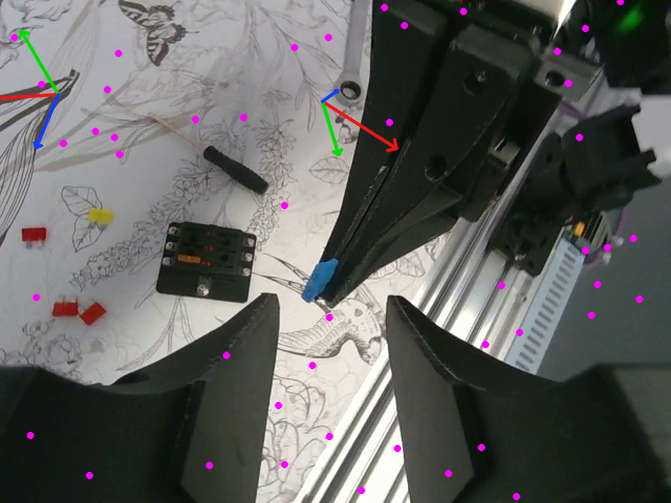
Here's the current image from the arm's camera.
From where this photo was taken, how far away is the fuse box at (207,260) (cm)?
Approx. 38.4 cm
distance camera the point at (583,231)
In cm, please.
Approx. 51.3 cm
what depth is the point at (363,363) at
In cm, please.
Approx. 41.4 cm
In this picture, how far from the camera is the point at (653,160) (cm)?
Approx. 35.2 cm
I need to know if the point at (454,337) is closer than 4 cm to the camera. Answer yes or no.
No
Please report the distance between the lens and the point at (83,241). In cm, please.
Approx. 38.2 cm
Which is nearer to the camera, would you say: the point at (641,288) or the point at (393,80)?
The point at (393,80)
